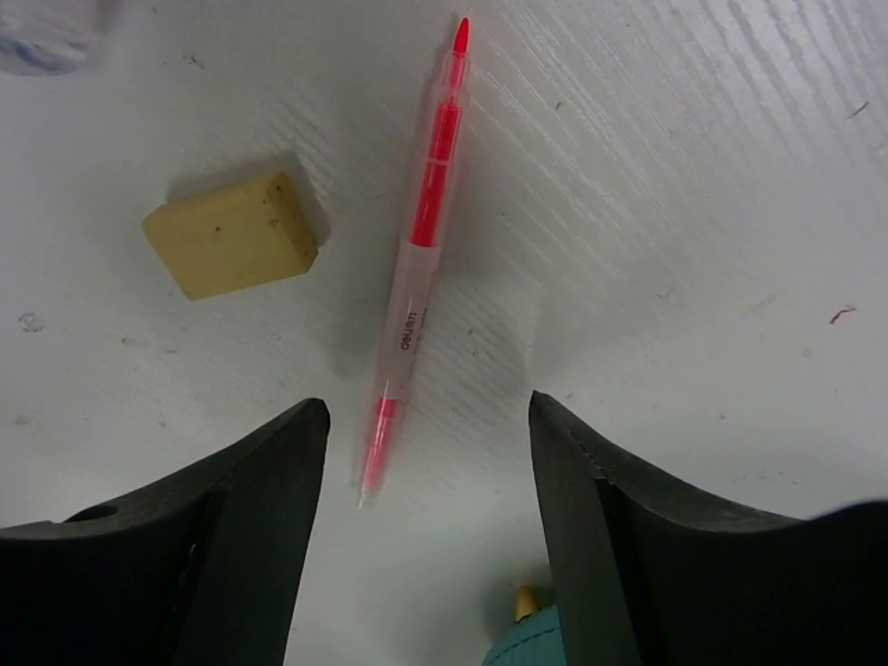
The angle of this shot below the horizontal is 54 degrees.
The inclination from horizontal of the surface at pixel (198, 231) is 7 degrees.
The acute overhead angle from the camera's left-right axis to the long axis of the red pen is 78 degrees.
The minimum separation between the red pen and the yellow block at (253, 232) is 0.7 in.
